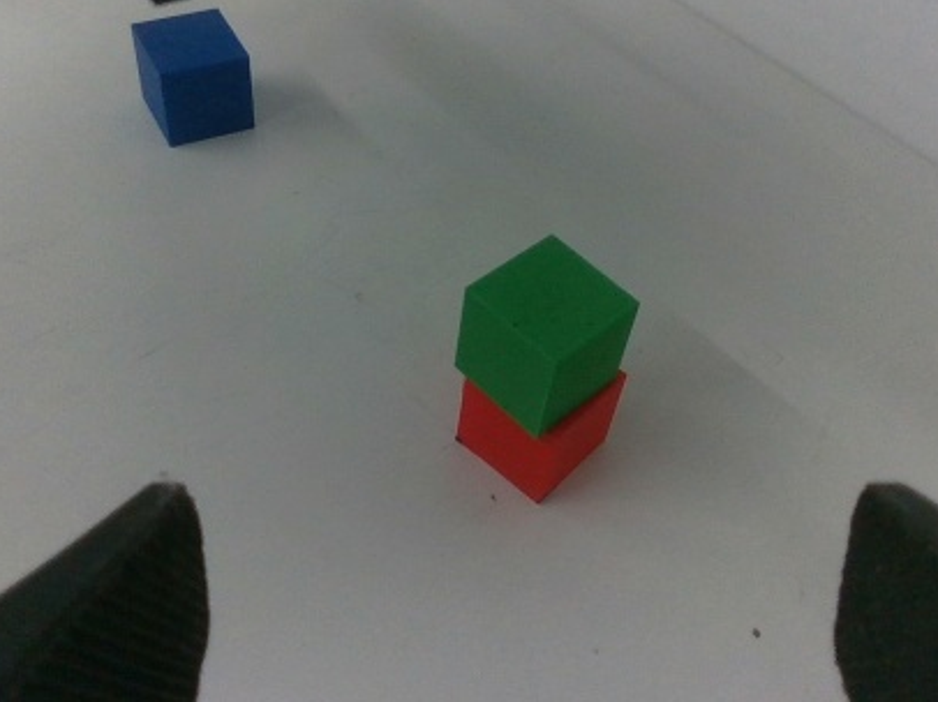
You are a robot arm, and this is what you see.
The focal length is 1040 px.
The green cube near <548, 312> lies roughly 28.1cm from the fingertips.
